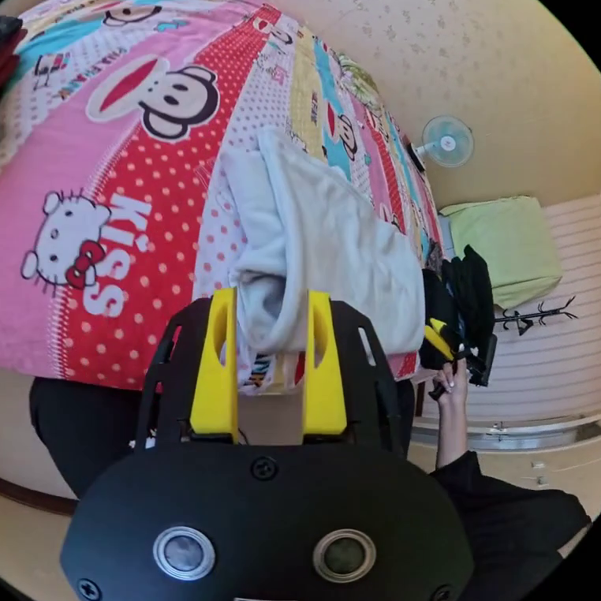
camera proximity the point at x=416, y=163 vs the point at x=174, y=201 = the point at x=174, y=201
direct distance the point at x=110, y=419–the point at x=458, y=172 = 246.5 centimetres
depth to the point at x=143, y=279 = 15.1 centimetres
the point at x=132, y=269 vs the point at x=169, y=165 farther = the point at x=169, y=165
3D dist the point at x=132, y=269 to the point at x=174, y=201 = 7.9 centimetres
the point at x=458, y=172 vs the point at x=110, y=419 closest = the point at x=110, y=419
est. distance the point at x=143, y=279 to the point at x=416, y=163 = 170.7 centimetres
